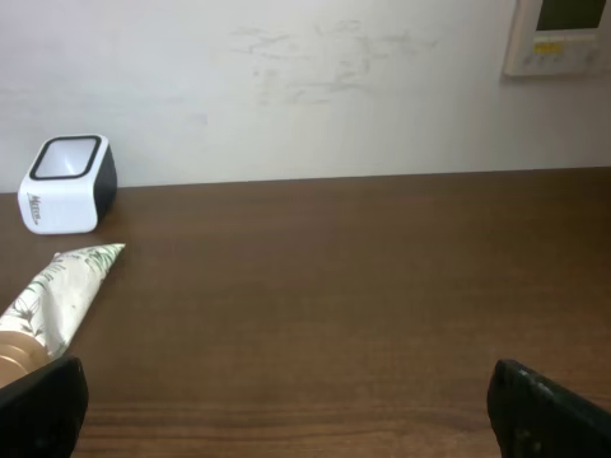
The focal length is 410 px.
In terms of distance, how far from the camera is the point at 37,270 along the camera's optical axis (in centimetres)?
42.6

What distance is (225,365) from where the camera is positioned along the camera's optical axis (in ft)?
1.038

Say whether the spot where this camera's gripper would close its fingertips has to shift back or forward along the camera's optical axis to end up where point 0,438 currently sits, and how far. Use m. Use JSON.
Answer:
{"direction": "back", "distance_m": 0.029}

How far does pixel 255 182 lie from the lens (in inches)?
24.75

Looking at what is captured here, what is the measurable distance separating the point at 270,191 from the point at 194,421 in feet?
1.231

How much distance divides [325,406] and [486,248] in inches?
10.86

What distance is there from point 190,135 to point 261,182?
4.91 inches

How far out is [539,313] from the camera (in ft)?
1.219

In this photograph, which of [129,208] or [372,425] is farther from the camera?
[129,208]

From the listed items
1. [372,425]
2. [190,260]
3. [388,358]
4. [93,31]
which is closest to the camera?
[372,425]

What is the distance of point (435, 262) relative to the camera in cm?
44.0

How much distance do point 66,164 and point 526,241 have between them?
0.552m

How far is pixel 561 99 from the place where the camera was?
60.9 centimetres

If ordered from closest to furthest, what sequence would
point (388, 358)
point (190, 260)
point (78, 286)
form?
point (388, 358) → point (78, 286) → point (190, 260)

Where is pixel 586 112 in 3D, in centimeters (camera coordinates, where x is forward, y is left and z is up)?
(62.3, -41.2, 17.1)

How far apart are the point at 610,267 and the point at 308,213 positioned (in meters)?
0.330

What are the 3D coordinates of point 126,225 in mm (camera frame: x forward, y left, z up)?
(513, 227, 4)

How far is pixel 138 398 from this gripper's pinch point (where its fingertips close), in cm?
24.2

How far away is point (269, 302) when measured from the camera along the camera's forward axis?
1.255 ft

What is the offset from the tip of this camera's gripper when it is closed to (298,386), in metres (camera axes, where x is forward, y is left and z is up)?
(0.206, 0.001, -0.080)

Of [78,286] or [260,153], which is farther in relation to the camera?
[260,153]

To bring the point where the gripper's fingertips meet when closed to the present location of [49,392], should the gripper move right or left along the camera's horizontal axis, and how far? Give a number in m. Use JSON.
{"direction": "left", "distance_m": 0.046}

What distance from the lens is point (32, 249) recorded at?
1.516ft

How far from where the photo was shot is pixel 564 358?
1.070 ft

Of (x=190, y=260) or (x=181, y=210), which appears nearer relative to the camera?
(x=190, y=260)

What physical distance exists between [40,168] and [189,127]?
0.198 meters

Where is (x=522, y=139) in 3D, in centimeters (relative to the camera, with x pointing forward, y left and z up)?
(63.5, -32.6, 13.5)
